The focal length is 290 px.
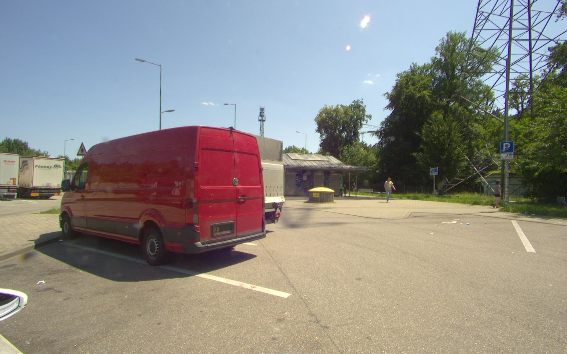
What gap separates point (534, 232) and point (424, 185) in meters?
43.2

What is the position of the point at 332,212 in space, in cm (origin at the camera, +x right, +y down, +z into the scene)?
(263, 156, 1565)

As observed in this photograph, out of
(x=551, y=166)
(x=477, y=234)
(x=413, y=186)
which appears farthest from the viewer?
(x=413, y=186)

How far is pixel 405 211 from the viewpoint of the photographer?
15862mm

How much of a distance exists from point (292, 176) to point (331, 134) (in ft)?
125

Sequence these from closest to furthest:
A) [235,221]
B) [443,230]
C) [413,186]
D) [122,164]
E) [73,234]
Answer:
[235,221] < [122,164] < [73,234] < [443,230] < [413,186]

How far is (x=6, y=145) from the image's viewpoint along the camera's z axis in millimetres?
65441

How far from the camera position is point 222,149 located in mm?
5353

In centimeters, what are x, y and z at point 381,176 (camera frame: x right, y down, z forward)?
(1959, -114, 5845)

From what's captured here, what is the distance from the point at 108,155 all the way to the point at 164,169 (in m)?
2.41

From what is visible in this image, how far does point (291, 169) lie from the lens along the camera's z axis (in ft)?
90.7

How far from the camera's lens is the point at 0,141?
203 ft

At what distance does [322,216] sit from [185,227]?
384 inches

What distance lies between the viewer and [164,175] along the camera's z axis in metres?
5.35

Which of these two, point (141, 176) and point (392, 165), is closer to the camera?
point (141, 176)

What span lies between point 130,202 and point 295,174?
23.9 meters

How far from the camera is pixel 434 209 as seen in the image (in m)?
17.2

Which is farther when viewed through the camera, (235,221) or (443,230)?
(443,230)

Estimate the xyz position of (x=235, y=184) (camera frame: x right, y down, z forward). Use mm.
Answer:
(-912, 42, 5512)

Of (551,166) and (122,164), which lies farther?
(551,166)

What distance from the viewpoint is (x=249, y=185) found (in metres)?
5.84

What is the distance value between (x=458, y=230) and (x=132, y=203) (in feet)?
31.8

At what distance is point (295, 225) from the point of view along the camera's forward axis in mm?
10923
